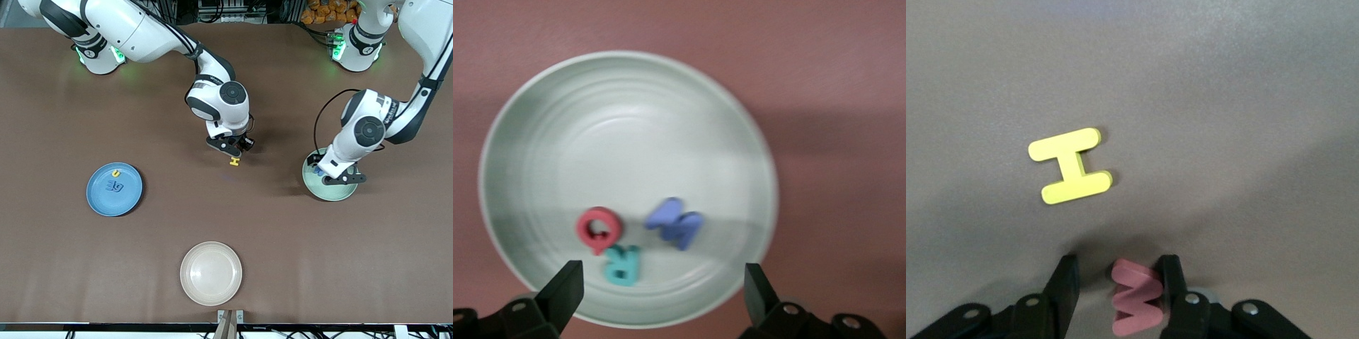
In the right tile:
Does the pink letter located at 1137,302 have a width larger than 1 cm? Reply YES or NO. YES.
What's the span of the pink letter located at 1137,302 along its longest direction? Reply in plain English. Looks like 3.3 cm.
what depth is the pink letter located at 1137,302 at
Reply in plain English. I'd estimate 15.0 cm.
